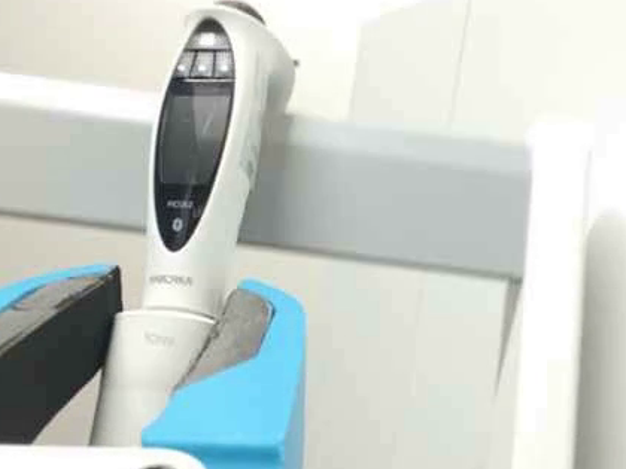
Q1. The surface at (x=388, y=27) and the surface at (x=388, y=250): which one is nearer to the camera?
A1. surface at (x=388, y=250)

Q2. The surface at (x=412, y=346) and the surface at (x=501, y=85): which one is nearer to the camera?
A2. surface at (x=501, y=85)

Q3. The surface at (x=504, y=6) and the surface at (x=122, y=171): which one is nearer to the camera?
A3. surface at (x=122, y=171)

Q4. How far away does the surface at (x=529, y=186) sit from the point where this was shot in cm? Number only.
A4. 22.6

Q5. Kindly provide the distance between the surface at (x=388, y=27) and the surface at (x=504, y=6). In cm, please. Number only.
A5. 12.3

